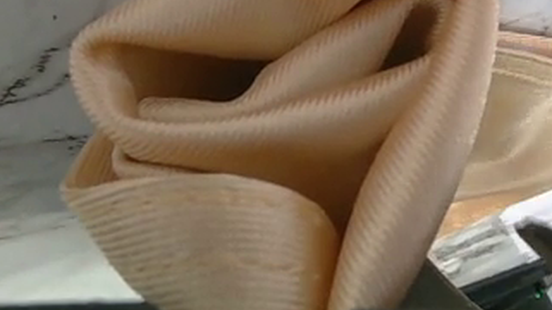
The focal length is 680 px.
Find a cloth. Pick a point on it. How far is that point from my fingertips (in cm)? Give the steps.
Where the fingertips would meet: at (329, 184), depth ~ 14.9 cm
Cloth: at (282, 99), depth ~ 8.1 cm
Ahead = object depth - fingertip depth = 8.1 - 14.9 = -6.8 cm
Right of the fingertips ~ -0.3 cm
Down from the fingertips ~ -1.9 cm
Total distance = sqrt(ahead**2 + right**2 + down**2) = sqrt((-6.8)**2 + (-0.3)**2 + (-1.9)**2) = 7.1 cm
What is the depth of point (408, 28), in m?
0.09
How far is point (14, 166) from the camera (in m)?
0.10
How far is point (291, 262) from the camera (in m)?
0.07
